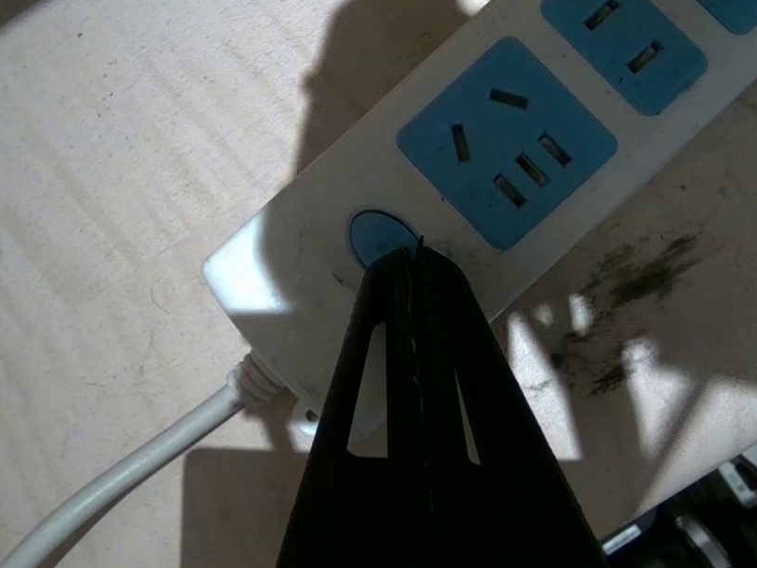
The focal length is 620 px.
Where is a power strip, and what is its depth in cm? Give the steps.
Position in the image: (625, 38)
Edges: (461, 28), (620, 204)
Size in pixels = sqrt((620 - 461)^2 + (204 - 28)^2) = 237 px
Real size: about 5.5 cm
Depth = focal length * real size / size in pixels = 620 * 5.5 / 237 = 14.4 cm
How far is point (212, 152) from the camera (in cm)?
19.4
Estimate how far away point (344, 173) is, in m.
0.146
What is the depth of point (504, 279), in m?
0.144
